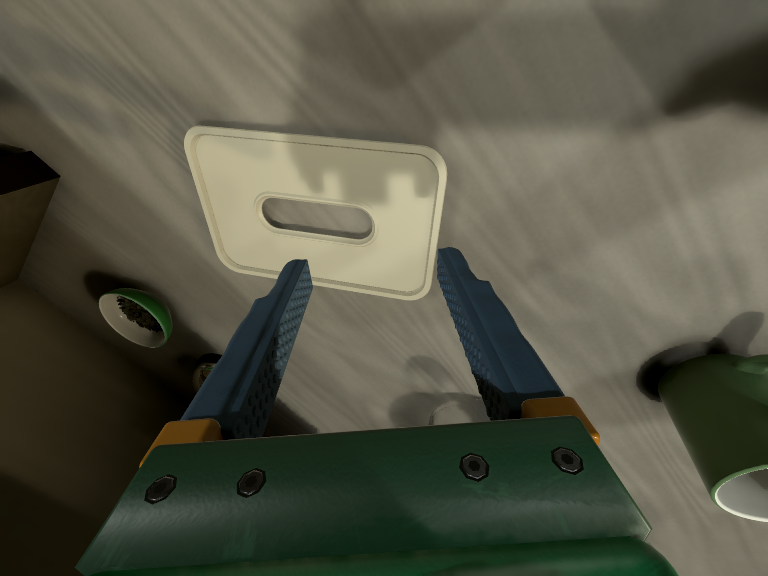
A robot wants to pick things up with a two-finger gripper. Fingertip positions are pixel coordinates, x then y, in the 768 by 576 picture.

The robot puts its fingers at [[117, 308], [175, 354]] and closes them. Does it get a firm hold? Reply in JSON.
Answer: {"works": false, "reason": "finger_hits_object"}

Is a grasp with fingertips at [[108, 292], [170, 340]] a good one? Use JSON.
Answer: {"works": true}

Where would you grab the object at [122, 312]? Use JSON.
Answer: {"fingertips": [[125, 275], [184, 331]]}

